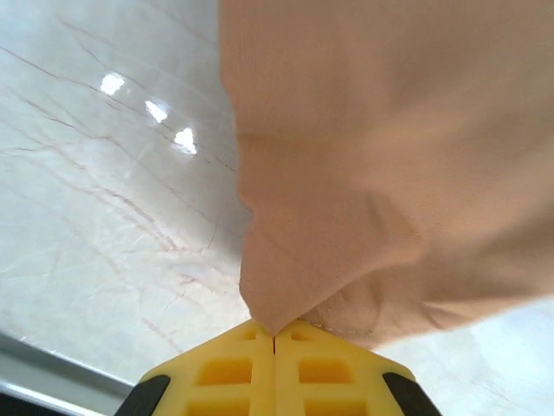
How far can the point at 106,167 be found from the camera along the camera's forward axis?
8.9 cm

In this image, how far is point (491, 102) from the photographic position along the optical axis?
7.5cm

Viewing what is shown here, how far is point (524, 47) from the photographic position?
69 millimetres

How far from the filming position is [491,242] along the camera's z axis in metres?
0.092

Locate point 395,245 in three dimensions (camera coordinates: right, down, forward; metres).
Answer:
(0.033, 0.010, 0.091)

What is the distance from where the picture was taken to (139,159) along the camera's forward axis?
8.7 centimetres

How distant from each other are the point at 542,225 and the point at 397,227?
0.124 feet

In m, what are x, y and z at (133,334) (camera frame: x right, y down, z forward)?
(-0.052, 0.047, 0.127)

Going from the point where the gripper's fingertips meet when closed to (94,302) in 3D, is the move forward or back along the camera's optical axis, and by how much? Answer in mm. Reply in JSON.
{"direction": "forward", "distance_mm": 24}

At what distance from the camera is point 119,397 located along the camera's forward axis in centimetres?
16.7

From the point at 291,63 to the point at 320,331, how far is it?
0.199ft

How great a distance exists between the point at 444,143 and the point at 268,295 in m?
0.056

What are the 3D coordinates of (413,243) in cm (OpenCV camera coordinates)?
(3.9, 0.9, 9.2)

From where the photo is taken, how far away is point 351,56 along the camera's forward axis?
0.070 meters

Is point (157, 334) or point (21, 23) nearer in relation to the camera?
point (21, 23)

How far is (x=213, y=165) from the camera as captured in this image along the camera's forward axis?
0.088 metres

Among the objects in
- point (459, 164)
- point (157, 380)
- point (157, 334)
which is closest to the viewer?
point (157, 380)

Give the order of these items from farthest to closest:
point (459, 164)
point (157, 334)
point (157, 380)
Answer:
point (157, 334) → point (459, 164) → point (157, 380)

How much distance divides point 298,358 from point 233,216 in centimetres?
4.2

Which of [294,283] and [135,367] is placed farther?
[135,367]

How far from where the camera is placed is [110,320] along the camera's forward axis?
12.2 centimetres

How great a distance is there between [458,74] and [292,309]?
65 mm

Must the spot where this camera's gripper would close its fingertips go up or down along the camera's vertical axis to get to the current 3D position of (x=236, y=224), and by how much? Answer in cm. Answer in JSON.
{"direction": "up", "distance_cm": 3.1}

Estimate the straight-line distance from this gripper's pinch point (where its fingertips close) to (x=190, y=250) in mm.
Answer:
36

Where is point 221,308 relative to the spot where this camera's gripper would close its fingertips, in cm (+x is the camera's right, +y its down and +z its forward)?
(-1.8, -0.1, 2.4)

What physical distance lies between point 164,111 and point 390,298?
8.1cm

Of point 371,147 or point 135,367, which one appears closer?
point 371,147
